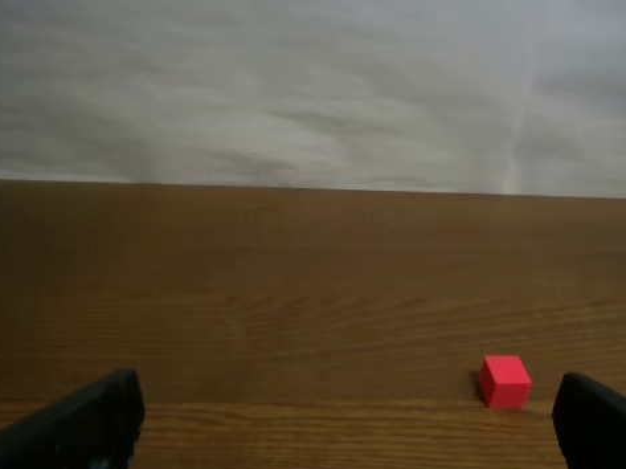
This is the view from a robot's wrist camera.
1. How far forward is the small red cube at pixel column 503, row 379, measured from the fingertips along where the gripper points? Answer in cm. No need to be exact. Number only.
16
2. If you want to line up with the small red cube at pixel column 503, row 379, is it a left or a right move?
right
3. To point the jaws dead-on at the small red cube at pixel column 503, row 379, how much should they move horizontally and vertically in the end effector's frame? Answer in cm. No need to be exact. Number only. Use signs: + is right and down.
10, 15
